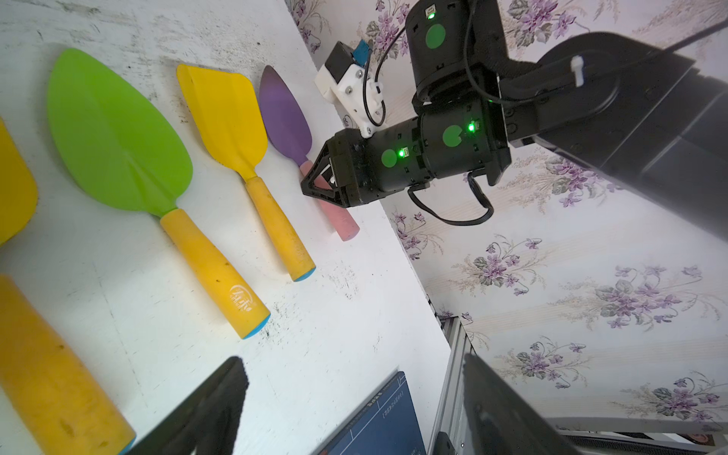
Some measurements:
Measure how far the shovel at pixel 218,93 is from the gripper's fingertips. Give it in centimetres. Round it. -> 26 cm
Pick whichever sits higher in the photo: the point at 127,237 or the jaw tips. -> the point at 127,237
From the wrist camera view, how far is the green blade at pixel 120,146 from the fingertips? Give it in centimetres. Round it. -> 21 cm
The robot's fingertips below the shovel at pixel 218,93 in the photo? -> yes
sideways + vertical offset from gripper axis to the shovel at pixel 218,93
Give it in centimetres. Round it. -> left: 14 cm; up: 8 cm
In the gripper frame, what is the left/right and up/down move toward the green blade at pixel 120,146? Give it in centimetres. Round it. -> left: 17 cm; up: 5 cm
